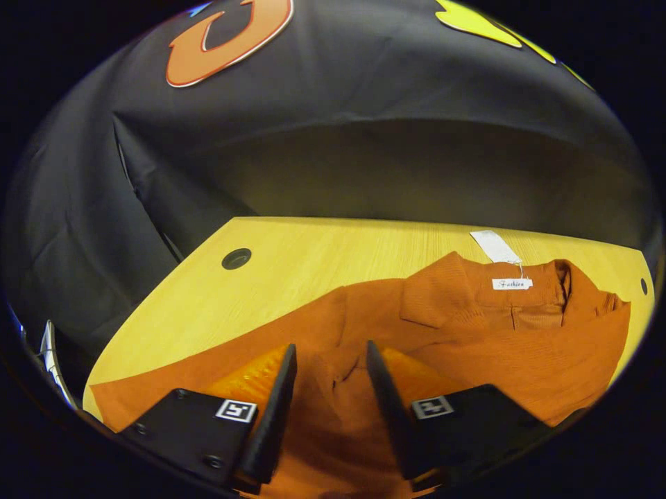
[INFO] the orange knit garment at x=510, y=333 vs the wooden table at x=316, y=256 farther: The wooden table
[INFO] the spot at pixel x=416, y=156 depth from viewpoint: 239mm
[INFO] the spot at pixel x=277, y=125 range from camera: 236mm
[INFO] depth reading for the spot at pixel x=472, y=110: 160mm
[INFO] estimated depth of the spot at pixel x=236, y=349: 188mm
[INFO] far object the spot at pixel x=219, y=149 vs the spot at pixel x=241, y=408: The spot at pixel x=219, y=149
